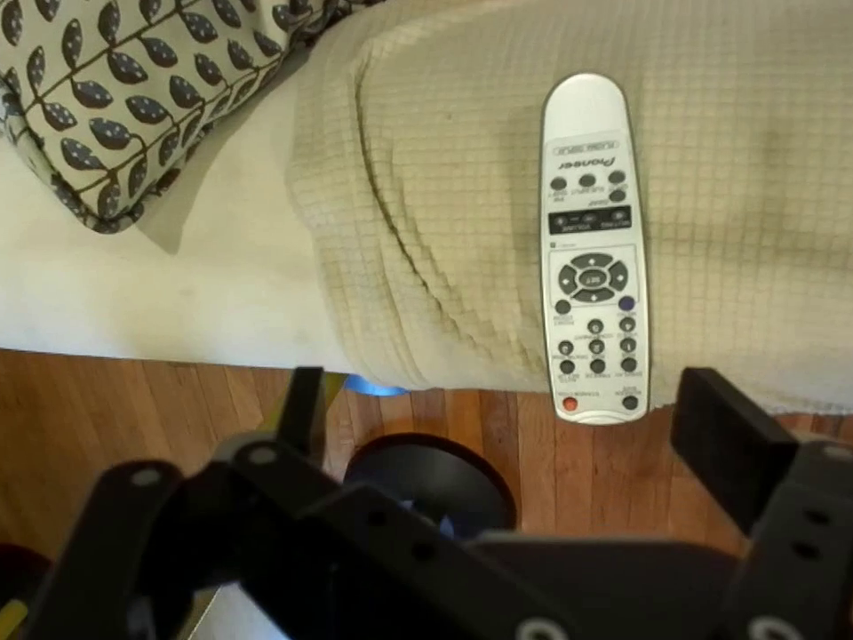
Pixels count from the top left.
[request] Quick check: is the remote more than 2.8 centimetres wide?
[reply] Yep
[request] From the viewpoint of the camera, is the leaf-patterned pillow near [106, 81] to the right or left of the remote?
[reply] Left
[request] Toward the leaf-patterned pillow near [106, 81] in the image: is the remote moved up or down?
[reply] Up
